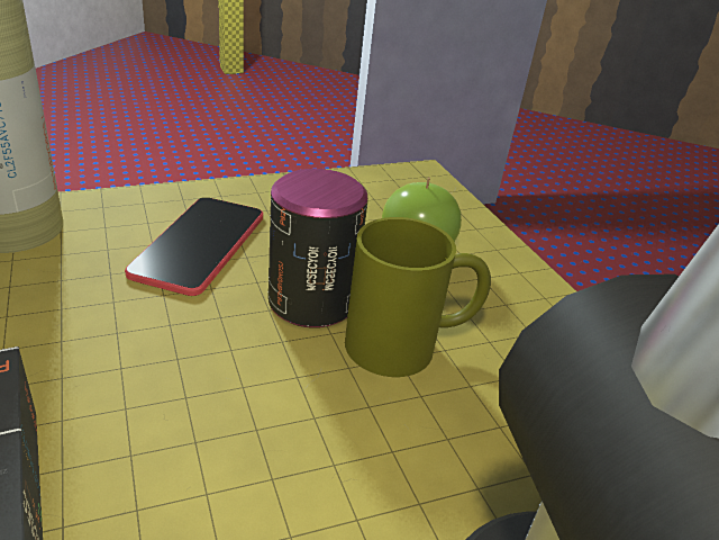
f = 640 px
(1) What distance separates the spot at pixel x=482, y=278 from the camera? Give it in cm. No need to be exact. Don't use digits.
Solution: Forty-eight centimetres.
(2) Work out how far the can at x=314, y=245 is from the camera's viewpoint. Give it in cm. No need to be exact. Don't use digits.
Solution: Forty-seven centimetres.
(3) Of the phone at x=194, y=246 and the mug at x=404, y=296, which one is farther from the camera?
Solution: The phone.
